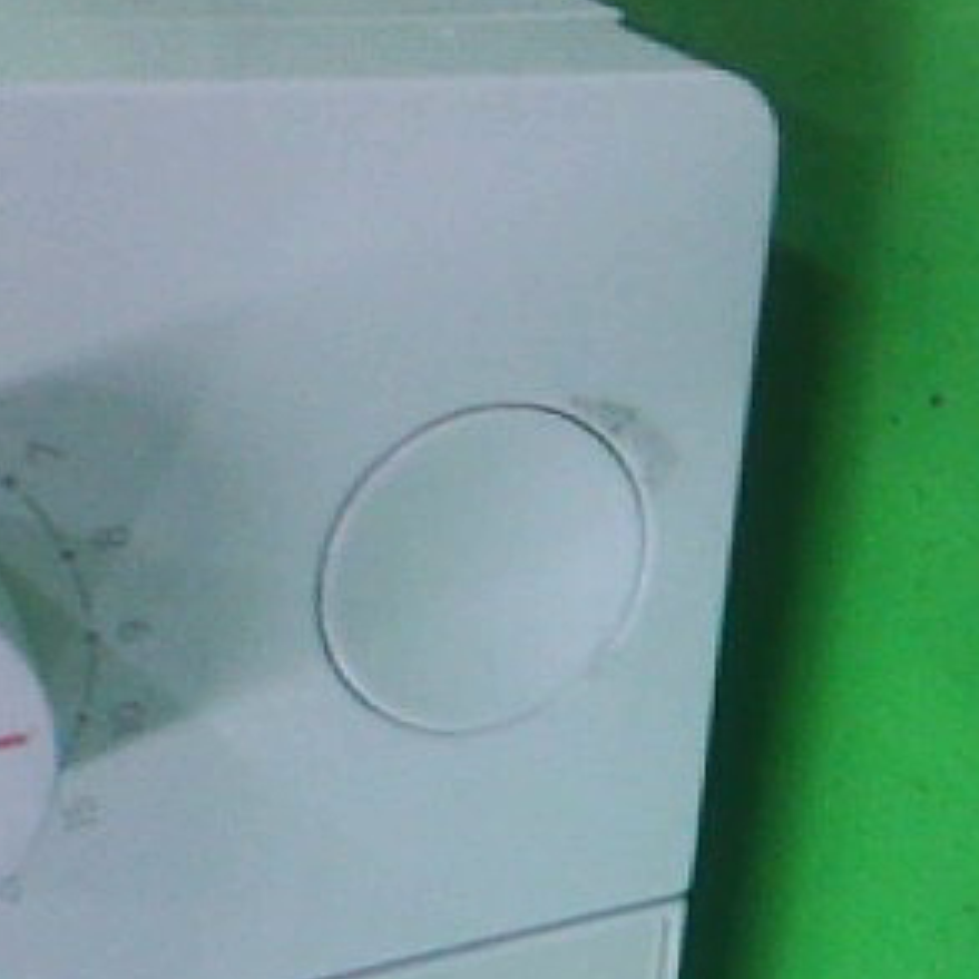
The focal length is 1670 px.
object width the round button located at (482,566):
3.3 centimeters
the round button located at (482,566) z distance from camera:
15.8 centimeters
